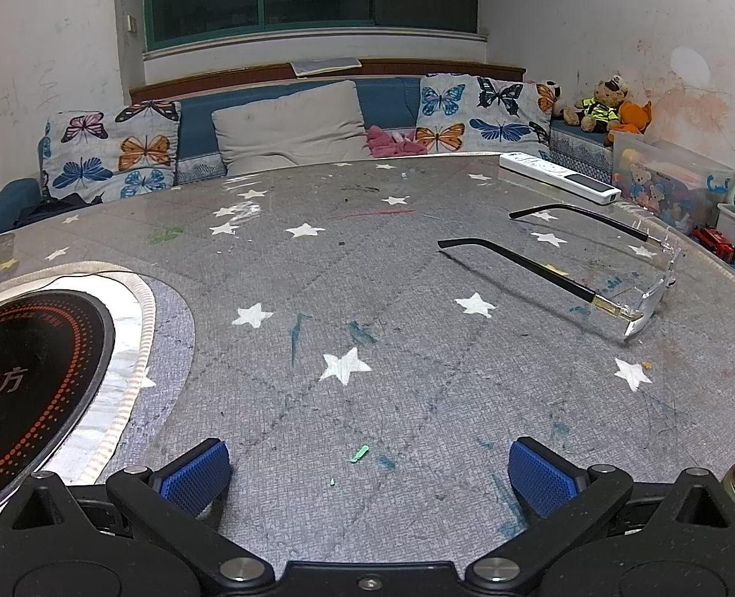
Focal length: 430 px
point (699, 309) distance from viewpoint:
23 centimetres.
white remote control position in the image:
(557, 176)
